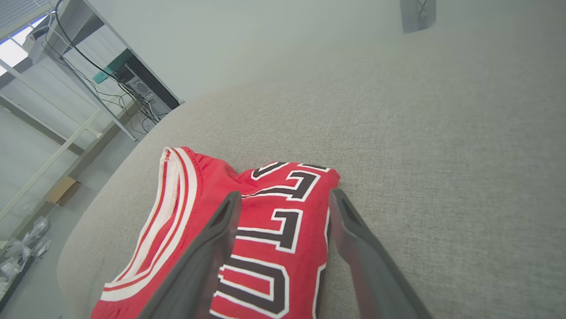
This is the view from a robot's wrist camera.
- Range to the garment at column 194, row 212?
- 19.8 cm.
- Is pixel column 108, row 193 at a shallower depth than pixel column 491, row 181?
- No.
- Say the depth of pixel column 181, row 214.
- 20.6 cm.
- Can you estimate how far pixel column 491, row 181 is from the garment at column 194, row 212?
- 21.0 cm.
